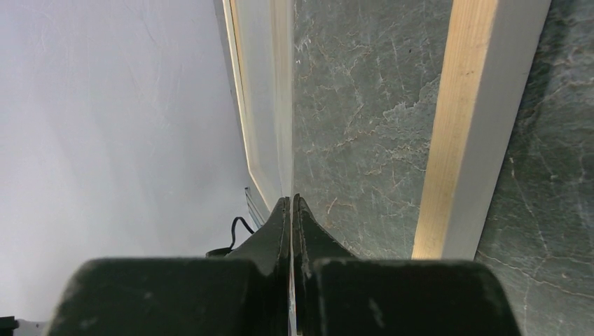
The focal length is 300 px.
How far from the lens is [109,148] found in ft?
2.324

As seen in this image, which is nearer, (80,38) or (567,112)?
(567,112)

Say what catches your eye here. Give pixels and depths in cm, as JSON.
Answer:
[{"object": "wood rail", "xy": [455, 140], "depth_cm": 10.7}]

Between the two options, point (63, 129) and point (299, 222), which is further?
point (63, 129)

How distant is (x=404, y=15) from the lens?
0.451 ft

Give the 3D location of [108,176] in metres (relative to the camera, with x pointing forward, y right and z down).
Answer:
(0.723, -0.450, 0.017)

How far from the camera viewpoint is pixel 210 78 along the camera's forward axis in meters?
0.740

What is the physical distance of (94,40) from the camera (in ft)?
2.121

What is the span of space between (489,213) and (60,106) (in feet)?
2.671

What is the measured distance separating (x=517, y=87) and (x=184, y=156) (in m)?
0.760

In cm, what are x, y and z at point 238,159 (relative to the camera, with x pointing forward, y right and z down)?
(81.8, -15.4, -2.5)

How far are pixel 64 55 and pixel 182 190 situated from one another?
38.7 centimetres

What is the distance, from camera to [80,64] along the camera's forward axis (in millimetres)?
649

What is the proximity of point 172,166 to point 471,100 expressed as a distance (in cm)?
76.3

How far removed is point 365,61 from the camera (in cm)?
17.4

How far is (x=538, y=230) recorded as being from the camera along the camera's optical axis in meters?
0.102

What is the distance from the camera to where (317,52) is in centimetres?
23.0
